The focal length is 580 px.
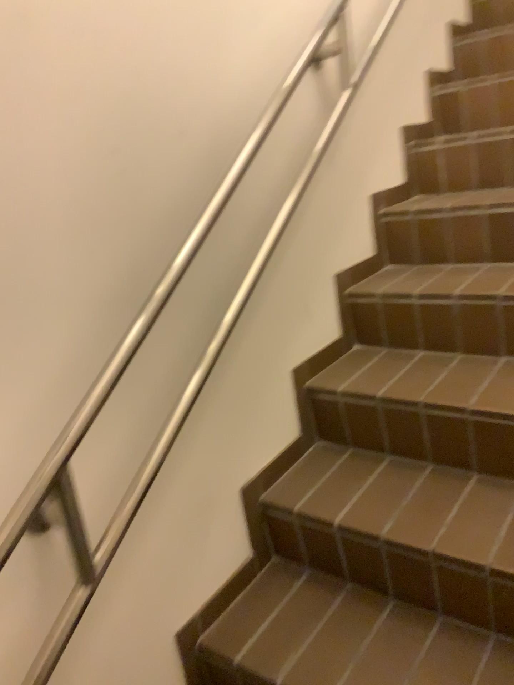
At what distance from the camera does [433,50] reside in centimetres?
212

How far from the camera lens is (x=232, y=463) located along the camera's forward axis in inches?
52.0

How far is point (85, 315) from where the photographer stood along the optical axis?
3.16 feet

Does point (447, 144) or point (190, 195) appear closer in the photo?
point (190, 195)

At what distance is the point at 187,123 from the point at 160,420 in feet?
1.91

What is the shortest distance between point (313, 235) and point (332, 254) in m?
0.11

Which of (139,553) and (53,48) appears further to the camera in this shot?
(139,553)

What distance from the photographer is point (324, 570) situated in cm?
136

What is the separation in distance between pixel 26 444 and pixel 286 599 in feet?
2.35

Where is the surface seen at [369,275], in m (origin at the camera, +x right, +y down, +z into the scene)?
(0.35, -0.18, 1.77)

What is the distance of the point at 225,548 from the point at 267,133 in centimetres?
96

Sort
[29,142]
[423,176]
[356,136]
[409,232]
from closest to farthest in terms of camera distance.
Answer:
[29,142] → [356,136] → [409,232] → [423,176]

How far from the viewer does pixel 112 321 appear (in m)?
1.01

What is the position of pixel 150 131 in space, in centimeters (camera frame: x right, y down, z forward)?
(-19, -37, 105)

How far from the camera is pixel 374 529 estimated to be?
120 cm

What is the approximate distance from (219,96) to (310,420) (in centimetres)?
84

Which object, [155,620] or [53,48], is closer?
[53,48]

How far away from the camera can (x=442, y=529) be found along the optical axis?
3.79ft

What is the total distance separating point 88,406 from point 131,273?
28cm

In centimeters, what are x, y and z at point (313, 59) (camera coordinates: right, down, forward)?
(15, -71, 147)

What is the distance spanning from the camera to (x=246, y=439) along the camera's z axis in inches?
53.5

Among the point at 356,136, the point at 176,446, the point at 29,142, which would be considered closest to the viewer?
the point at 29,142

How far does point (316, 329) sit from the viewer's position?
61.7 inches
